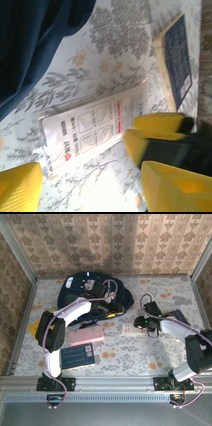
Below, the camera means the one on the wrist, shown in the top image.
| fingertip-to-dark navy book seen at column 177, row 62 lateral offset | Right 192 mm |
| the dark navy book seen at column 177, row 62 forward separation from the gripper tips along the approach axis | 310 mm |
